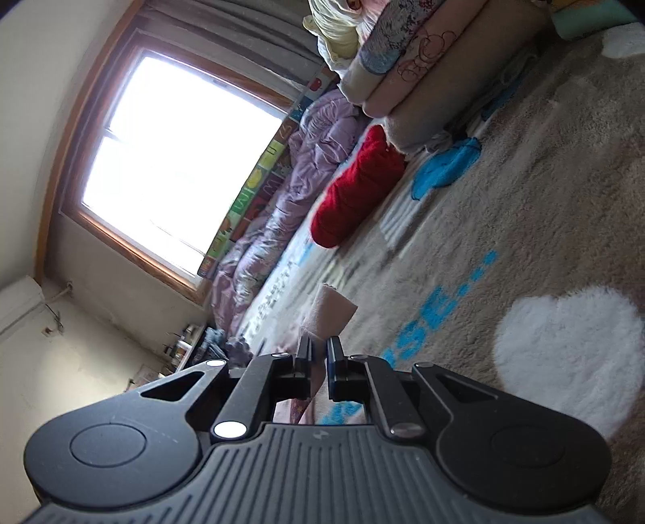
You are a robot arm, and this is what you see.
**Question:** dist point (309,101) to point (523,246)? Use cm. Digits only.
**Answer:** 174

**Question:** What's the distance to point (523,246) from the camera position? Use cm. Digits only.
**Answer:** 12

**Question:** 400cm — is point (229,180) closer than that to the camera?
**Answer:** yes

